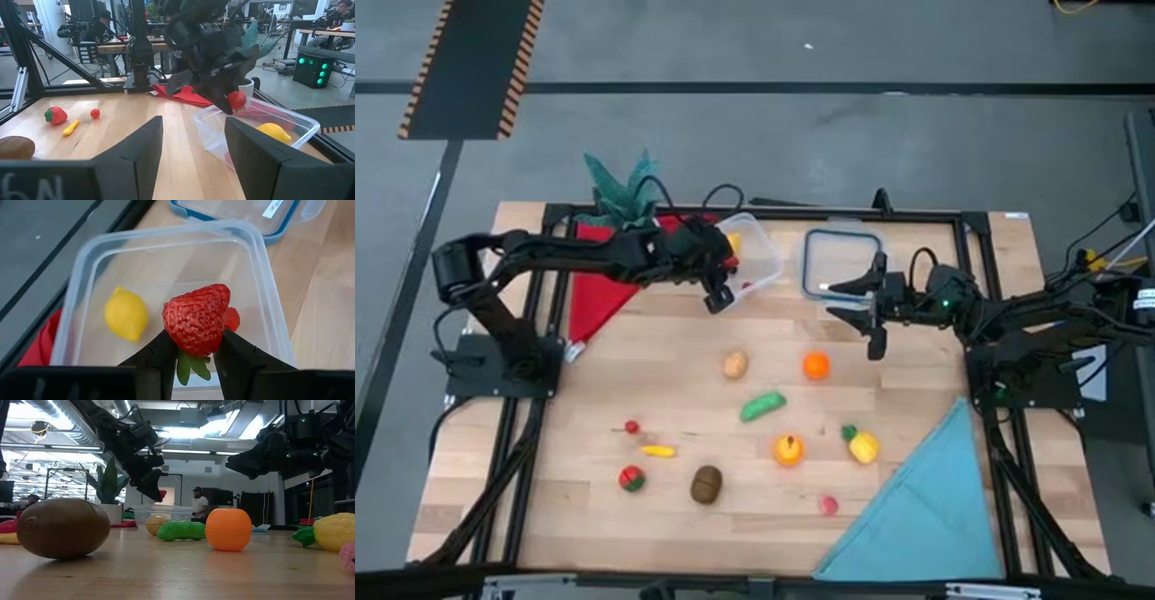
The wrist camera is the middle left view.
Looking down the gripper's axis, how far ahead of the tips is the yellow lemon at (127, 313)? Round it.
0.06 meters
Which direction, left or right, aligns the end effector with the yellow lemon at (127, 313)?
Left
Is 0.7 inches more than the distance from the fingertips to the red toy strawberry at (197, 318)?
No
